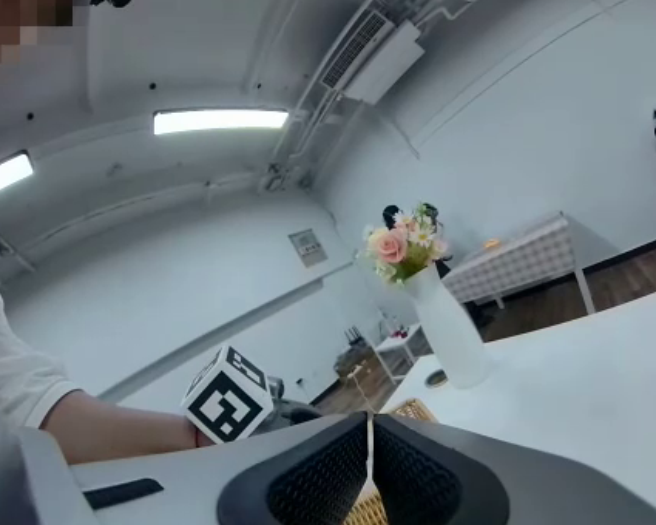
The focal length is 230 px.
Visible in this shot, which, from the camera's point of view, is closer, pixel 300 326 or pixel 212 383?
pixel 212 383

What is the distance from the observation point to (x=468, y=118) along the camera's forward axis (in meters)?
2.00

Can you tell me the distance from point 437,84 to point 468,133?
66.9cm

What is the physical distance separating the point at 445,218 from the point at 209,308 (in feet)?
9.48

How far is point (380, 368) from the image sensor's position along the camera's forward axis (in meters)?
2.64

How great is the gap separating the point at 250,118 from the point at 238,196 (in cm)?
150.9

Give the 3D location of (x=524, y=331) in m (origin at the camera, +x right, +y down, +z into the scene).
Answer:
(1.561, 0.515, 1.415)

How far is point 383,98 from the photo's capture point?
2624mm

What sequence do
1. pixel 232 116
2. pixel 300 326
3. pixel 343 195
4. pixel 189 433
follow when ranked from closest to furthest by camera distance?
1. pixel 189 433
2. pixel 232 116
3. pixel 300 326
4. pixel 343 195

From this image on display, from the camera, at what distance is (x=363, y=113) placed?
289.1 centimetres

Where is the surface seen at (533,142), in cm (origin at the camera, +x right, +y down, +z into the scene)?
(183.0, -121.4, 159.6)

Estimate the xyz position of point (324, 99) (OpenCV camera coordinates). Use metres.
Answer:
(-0.091, -1.867, 2.491)

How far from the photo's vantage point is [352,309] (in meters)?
3.47

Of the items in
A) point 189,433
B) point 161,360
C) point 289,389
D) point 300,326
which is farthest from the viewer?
point 300,326

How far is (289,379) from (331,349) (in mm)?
705

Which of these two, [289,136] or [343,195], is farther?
[343,195]

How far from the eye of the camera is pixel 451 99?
6.769 ft

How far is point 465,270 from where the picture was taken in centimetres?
148.9

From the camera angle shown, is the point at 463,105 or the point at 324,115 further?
the point at 324,115

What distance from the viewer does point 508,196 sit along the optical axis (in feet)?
6.29

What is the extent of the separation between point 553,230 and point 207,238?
3.35 m

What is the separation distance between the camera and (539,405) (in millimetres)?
193

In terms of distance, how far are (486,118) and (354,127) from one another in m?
1.73
